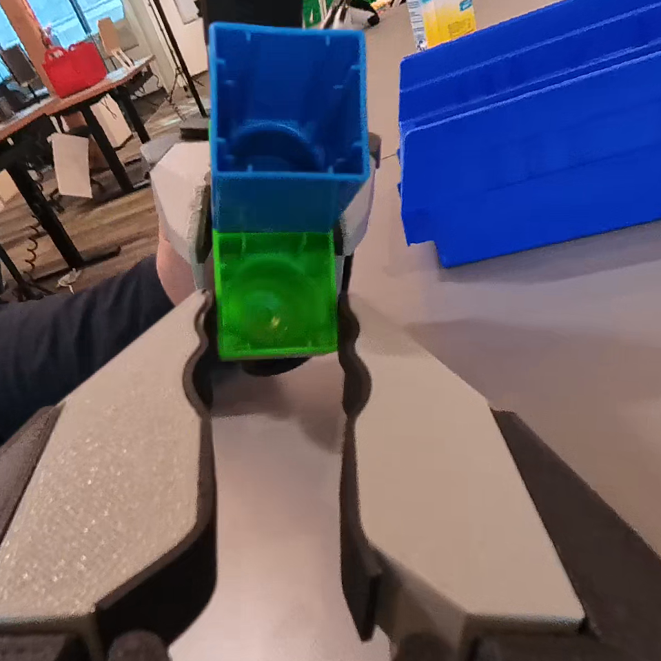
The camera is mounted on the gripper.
**Which is nearest the camera out of the spot at pixel (x=112, y=309) and the spot at pixel (x=198, y=381)? Tell me briefly.**
The spot at pixel (x=198, y=381) is closer.

**The spot at pixel (x=587, y=307) — depth? Tell me briefly.**
31.9 centimetres.

**The spot at pixel (x=659, y=311) and the spot at pixel (x=96, y=262): which one is nearer to the camera? Tell me briefly.**
It's the spot at pixel (x=659, y=311).

**So how far is the spot at pixel (x=608, y=229) from the spot at pixel (x=587, y=307)? Tell me briefly.**
Somewhere around 8.1 centimetres.

**Give me the range from the camera to the spot at pixel (x=304, y=387). Tell me briefly.**
33.5 centimetres, roughly.

**From this vantage point, how far off is the spot at pixel (x=608, y=229)? Tell me briefly.**
I'd estimate 37.2 centimetres.

